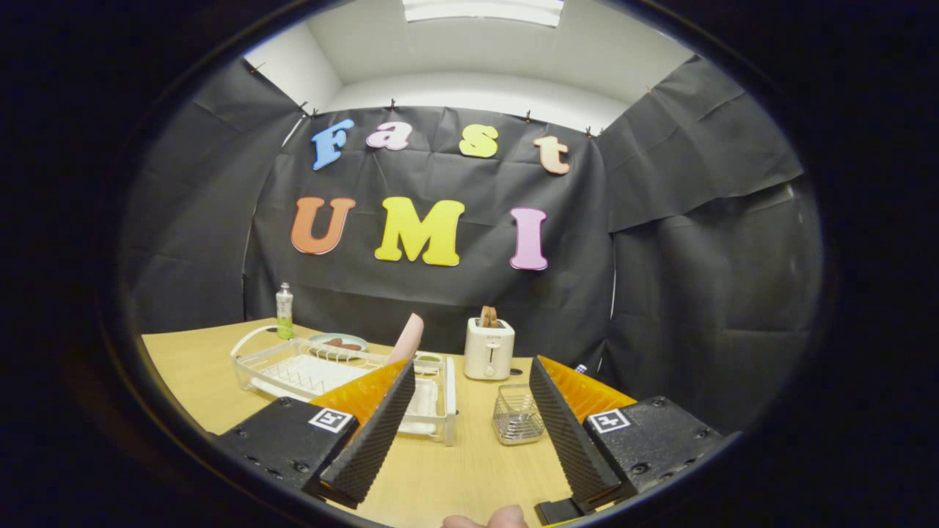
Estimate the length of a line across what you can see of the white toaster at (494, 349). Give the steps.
True size ≈ 12.2 cm
Edges: (465, 346), (512, 351)
Apparent size = sqrt((512 - 465)^2 + (351 - 346)^2) = 47 px
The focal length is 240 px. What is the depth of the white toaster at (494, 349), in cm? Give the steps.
Distance = focal length * true size / apparent size = 240 * 12.2 / 47 = 62.3 cm
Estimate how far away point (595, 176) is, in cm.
105.3
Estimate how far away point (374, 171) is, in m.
0.92
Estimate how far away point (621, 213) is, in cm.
92.5
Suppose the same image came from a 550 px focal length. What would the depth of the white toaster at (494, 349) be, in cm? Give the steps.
Distance = focal length * true size / apparent size = 550 * 12.2 / 47 = 142.8 cm
